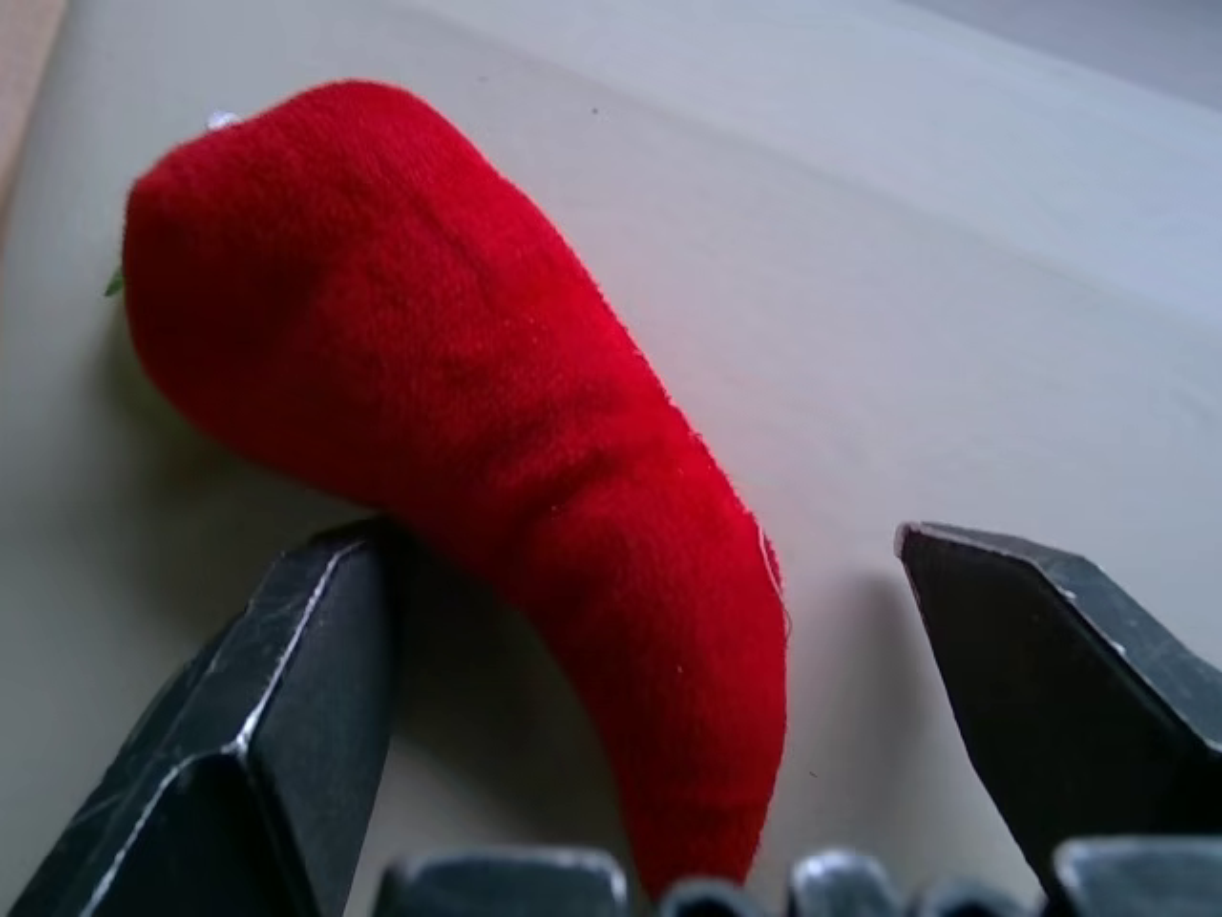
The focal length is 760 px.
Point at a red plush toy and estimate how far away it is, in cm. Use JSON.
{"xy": [358, 306], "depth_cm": 8.3}
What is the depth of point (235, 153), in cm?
8.4
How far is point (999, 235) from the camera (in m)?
0.135
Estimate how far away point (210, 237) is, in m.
0.083
